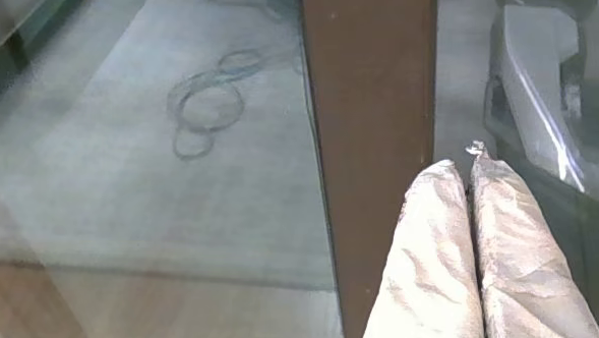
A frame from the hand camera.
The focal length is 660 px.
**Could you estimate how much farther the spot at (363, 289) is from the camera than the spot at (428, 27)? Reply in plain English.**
Roughly 17.7 cm.

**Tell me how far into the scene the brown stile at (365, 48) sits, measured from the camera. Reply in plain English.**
It's 40.7 cm away.

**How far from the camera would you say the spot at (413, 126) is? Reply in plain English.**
About 44.4 cm.

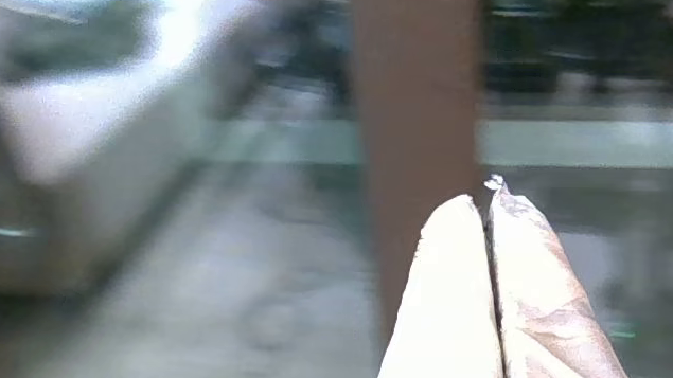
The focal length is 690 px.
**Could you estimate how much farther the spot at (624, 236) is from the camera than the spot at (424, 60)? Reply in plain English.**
Roughly 12.5 cm.

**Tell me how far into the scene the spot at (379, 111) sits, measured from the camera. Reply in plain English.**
It's 44.0 cm away.

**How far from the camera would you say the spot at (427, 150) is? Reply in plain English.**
About 45.0 cm.

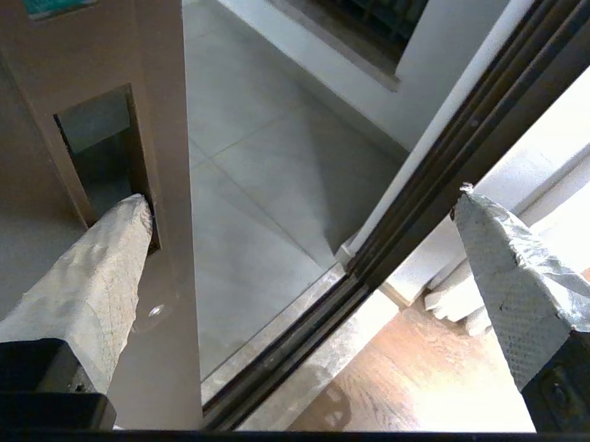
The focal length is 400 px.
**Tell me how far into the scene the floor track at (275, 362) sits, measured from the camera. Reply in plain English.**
It's 114.2 cm away.

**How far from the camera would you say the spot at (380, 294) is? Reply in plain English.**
About 128.0 cm.

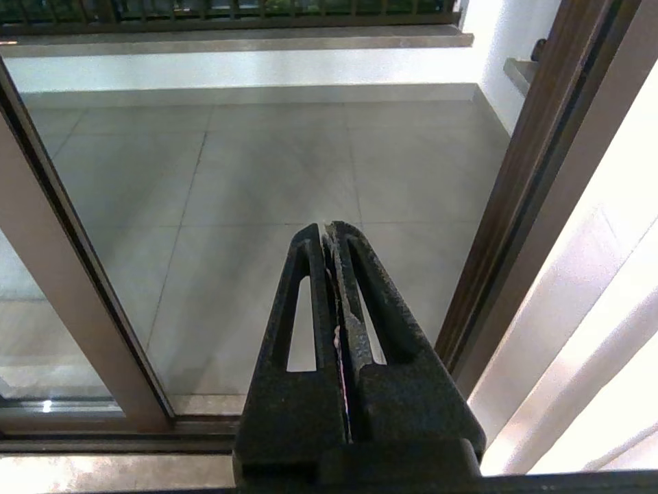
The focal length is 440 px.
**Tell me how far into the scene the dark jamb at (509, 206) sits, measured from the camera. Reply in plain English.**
It's 53.2 cm away.

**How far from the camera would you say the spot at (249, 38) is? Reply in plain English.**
About 178.0 cm.

